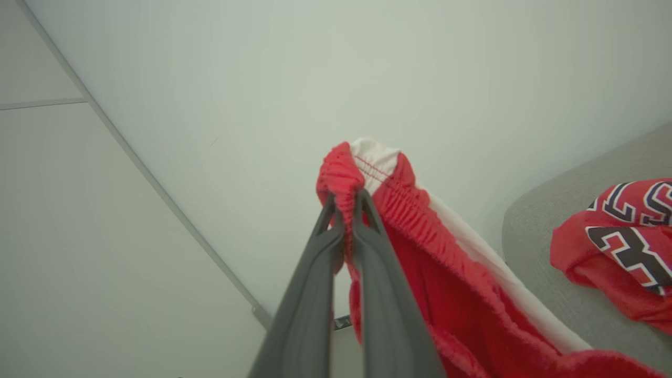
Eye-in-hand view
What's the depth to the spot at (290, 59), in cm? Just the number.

48.0

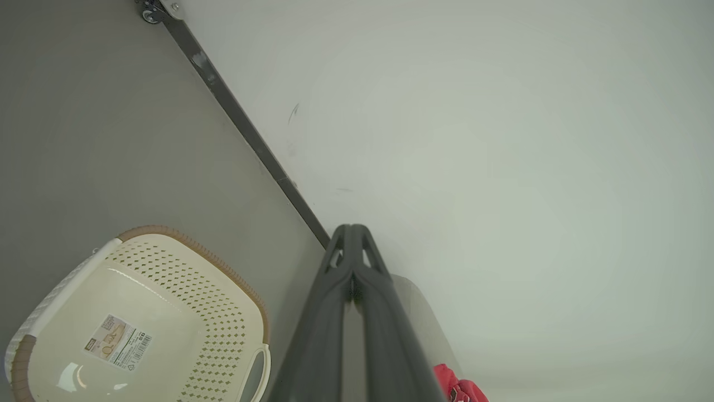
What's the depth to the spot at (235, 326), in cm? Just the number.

50.5

